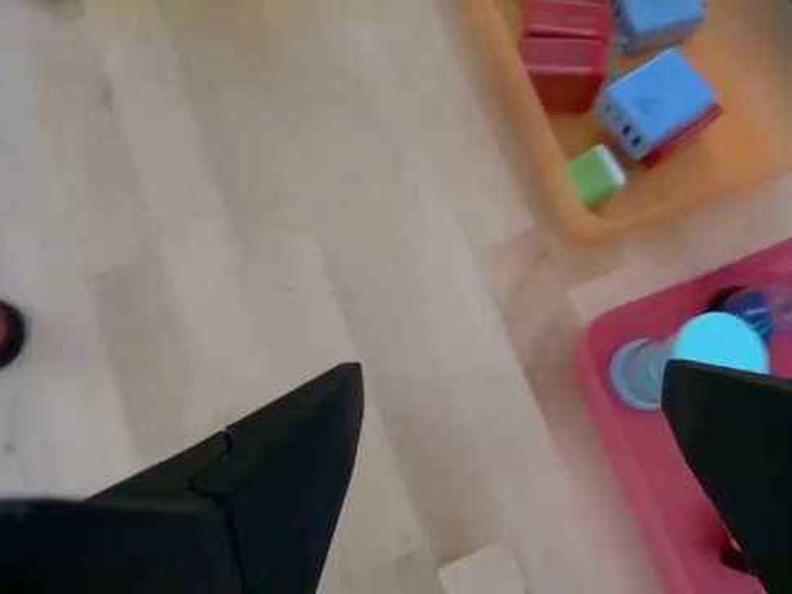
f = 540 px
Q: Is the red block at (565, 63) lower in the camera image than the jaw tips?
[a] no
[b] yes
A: a
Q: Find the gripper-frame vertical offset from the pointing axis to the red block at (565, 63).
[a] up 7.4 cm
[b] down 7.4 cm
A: a
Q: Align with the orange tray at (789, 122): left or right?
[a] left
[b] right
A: b
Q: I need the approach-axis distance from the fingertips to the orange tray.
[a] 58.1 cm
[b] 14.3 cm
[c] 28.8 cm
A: c
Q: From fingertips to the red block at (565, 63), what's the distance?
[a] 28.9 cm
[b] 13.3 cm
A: a
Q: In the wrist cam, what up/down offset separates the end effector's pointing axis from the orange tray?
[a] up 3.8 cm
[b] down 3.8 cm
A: a
